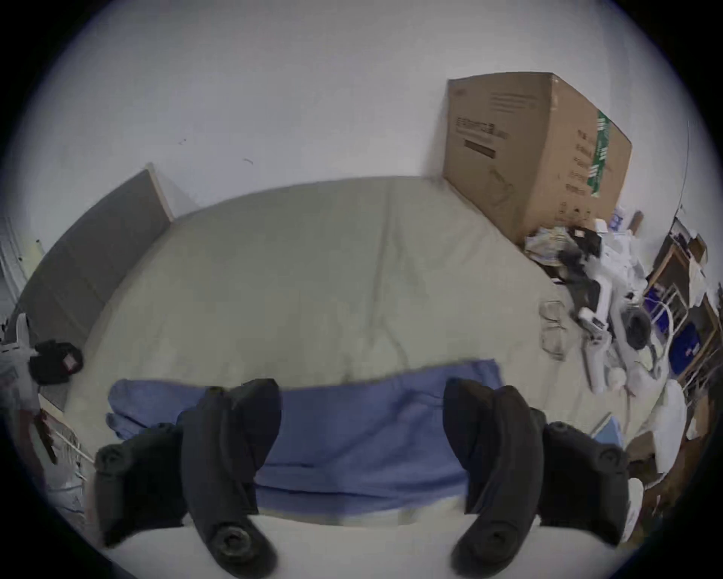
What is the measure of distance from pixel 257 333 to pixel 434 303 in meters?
0.318

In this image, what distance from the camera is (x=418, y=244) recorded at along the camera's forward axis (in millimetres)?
495

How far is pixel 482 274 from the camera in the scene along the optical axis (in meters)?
0.417

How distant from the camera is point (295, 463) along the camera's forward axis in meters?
0.198

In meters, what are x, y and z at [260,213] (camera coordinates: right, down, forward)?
(-0.370, -0.281, 0.697)

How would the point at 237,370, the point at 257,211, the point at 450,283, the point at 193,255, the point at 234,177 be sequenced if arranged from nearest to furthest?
the point at 237,370 → the point at 450,283 → the point at 193,255 → the point at 257,211 → the point at 234,177

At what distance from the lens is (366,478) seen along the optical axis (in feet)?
0.607

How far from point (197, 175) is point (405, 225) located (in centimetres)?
105.0

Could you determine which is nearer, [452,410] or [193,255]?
[452,410]

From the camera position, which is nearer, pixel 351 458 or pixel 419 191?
pixel 351 458

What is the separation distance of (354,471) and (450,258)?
439 millimetres

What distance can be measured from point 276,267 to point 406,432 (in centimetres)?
41.5

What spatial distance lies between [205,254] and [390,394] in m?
0.642

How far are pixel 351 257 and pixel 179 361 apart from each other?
424mm

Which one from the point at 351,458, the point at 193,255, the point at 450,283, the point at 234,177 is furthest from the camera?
the point at 234,177

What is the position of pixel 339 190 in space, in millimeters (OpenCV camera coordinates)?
(-84, -387, 778)

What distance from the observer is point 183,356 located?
0.998ft

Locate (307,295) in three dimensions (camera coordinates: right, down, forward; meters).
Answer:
(-0.103, 0.010, 0.397)

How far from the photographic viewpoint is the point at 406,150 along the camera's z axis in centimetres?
83.0

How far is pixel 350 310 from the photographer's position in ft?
1.206

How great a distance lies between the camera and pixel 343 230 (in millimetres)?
554

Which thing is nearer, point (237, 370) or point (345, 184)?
point (237, 370)

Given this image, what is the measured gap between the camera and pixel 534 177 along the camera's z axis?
1.222ft
